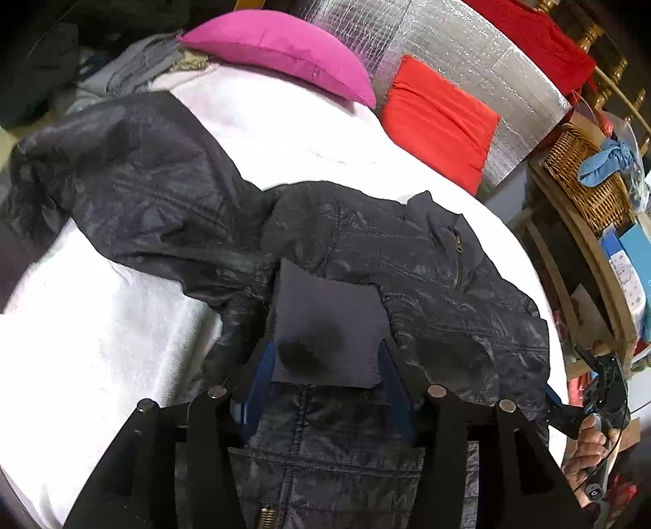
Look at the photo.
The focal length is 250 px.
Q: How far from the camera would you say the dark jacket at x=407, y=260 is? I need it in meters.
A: 0.278 meters
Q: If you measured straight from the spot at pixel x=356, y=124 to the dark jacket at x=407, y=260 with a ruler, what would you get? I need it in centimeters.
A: 29.8 centimeters
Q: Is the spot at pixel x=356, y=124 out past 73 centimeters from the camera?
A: no
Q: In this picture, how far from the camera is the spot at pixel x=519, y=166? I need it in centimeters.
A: 72.9 centimeters
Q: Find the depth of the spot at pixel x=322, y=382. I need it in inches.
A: 6.6 inches
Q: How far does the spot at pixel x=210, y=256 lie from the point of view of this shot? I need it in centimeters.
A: 15.2 centimeters
